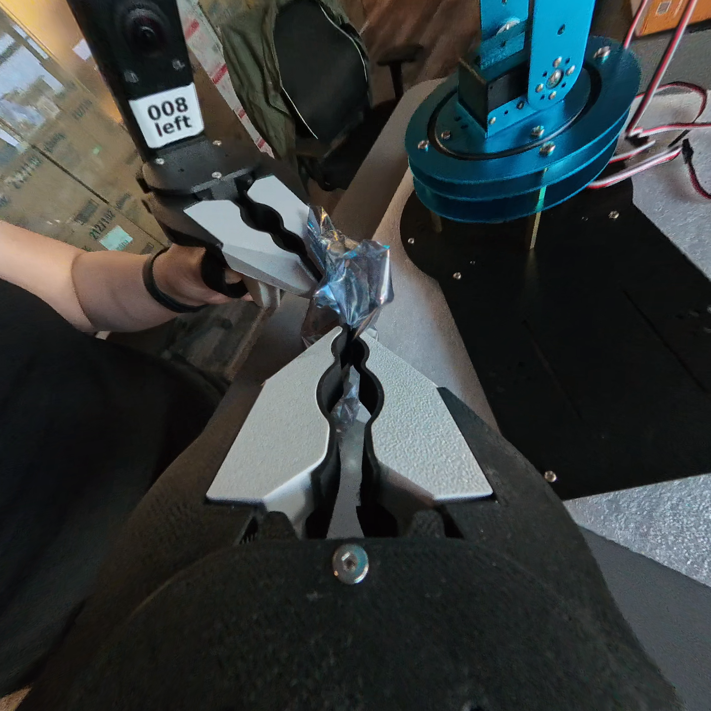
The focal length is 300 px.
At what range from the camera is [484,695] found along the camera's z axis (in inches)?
1.49

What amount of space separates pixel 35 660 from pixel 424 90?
26.24 inches

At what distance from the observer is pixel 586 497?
0.497 feet

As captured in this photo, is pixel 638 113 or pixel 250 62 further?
pixel 250 62

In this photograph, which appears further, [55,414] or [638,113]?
[55,414]

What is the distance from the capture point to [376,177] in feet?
1.05

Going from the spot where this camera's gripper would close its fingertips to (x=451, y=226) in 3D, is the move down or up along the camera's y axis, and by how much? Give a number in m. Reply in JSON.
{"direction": "up", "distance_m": 0.092}

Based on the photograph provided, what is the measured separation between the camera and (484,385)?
18.5cm

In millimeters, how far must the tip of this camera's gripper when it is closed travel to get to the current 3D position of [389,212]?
185

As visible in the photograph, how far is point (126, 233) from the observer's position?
1881 mm

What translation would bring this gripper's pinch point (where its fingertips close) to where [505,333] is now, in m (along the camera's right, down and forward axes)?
(0.099, -0.001, 0.040)

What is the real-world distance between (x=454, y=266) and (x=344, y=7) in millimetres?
3985

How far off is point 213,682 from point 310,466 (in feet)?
0.12

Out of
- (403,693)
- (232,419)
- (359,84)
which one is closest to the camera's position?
(403,693)

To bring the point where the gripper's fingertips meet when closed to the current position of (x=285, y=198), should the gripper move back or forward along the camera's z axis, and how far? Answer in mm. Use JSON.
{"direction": "forward", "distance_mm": 28}

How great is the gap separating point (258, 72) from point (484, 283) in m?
1.58

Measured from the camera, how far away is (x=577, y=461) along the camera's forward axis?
15.3 cm

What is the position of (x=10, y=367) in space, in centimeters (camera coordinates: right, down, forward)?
(-25.6, 0.9, 22.1)

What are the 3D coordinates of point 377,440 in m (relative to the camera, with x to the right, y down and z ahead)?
(0.006, 0.022, 0.077)

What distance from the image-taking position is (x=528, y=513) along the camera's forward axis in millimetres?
61

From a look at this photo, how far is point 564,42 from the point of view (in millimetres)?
134

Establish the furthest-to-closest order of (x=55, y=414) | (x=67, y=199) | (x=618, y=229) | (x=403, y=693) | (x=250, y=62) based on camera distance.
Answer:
1. (x=67, y=199)
2. (x=250, y=62)
3. (x=55, y=414)
4. (x=618, y=229)
5. (x=403, y=693)

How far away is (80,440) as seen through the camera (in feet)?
0.82

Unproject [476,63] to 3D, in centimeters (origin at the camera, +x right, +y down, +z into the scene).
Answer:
(6.4, -15.5, 15.8)

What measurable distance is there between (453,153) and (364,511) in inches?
8.93

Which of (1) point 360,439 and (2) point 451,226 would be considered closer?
(1) point 360,439

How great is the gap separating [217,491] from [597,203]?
275 millimetres
